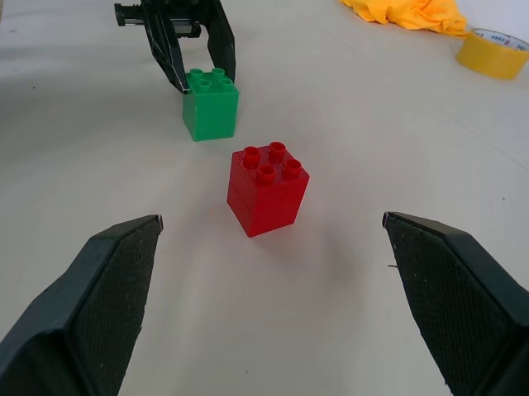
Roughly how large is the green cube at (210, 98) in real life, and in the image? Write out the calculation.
Actual size ~ 4.6 cm
Opposite edges: (210, 73), (210, 139)
Size in the image = 139 - 73 = 66 px
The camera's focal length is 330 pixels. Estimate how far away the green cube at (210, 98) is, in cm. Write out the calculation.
Distance = focal length * actual size / size in the image = 330 * 4.6 / 66 = 23.0 cm
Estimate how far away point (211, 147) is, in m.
0.232
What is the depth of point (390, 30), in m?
0.530
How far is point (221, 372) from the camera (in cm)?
12.6
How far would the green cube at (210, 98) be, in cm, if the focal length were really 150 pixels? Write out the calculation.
Distance = focal length * actual size / size in the image = 150 * 4.6 / 66 = 10.5 cm
